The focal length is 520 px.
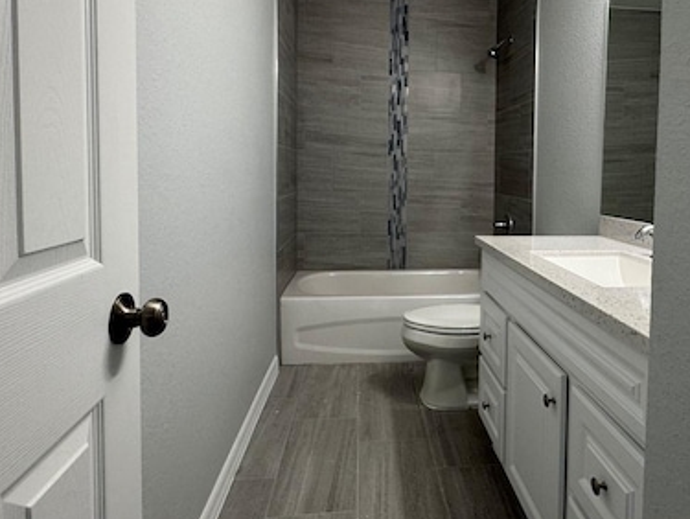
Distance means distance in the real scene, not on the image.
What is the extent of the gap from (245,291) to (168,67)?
3.64ft

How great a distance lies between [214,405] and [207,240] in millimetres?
544

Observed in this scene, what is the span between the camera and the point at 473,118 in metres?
3.54

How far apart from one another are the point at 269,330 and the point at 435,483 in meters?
1.20

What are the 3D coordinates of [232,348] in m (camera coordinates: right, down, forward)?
(-0.39, 0.31, 2.02)

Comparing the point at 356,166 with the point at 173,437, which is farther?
the point at 356,166

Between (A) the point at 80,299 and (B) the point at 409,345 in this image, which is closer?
(A) the point at 80,299

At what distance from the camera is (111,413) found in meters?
0.76

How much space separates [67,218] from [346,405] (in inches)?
83.3

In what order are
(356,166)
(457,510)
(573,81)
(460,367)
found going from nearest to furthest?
(457,510)
(573,81)
(460,367)
(356,166)

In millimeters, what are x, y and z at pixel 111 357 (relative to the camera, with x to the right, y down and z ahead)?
(-295, 120, 744)

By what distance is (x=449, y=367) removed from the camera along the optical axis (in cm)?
251

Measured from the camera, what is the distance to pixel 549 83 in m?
2.49

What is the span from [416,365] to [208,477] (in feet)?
4.99

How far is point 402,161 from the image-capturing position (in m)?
3.60

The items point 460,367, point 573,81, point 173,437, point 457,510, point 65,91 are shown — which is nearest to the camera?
point 65,91

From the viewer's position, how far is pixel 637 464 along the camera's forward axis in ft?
2.93

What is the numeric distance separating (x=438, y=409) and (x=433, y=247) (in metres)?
1.48

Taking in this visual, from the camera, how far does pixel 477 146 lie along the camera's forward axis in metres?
3.58

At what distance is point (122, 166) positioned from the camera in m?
0.75

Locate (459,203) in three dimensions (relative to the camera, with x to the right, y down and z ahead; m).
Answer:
(0.84, -0.42, 3.66)

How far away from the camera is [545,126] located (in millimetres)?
2575
